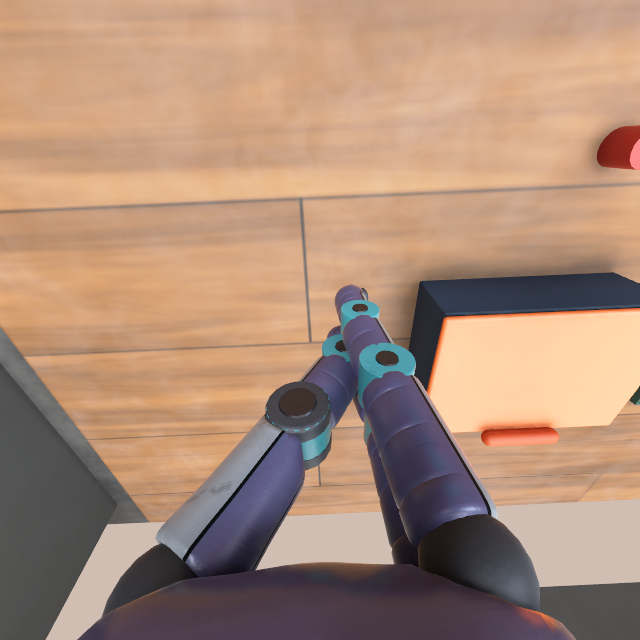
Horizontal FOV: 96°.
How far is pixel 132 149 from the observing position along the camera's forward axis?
0.659ft

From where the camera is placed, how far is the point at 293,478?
0.062 meters

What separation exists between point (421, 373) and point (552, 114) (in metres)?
0.215

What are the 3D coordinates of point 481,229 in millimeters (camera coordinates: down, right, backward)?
(-76, 135, -238)

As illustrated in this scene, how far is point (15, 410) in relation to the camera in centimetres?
143.5

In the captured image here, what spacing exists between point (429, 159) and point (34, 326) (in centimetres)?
38.6

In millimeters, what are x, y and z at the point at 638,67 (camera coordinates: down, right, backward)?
(-164, 207, -185)

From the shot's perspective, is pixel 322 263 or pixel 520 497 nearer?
pixel 322 263

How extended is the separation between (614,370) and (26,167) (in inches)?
18.97

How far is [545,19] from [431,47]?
0.223ft

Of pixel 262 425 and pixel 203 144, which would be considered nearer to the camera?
pixel 262 425

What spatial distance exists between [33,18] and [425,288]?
1.017ft

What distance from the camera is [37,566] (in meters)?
1.508

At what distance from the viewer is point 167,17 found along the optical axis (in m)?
0.167

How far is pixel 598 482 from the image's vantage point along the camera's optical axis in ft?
1.514

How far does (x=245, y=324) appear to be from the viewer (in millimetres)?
281

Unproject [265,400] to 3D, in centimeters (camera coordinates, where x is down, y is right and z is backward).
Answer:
(9.6, -6.5, -33.9)

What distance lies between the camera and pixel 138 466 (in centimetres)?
40.3

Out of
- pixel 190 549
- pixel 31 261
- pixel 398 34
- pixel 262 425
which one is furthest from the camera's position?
pixel 31 261

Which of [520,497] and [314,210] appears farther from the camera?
[520,497]

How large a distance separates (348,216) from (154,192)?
0.493 ft

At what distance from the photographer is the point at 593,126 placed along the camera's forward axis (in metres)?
0.201

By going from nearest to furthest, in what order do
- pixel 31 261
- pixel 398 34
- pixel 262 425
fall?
pixel 262 425 → pixel 398 34 → pixel 31 261
